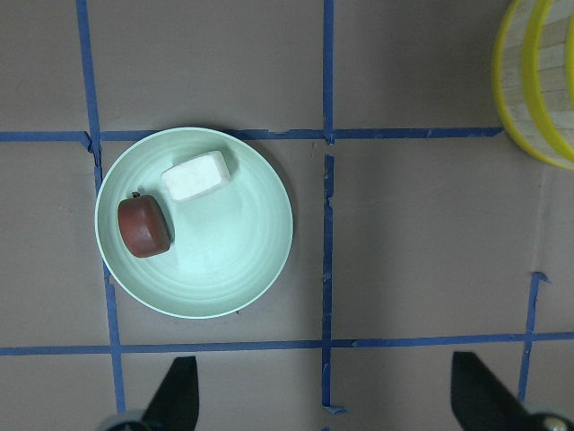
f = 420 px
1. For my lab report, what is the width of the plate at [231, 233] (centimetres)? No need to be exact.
20
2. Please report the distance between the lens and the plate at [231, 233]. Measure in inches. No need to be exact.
18
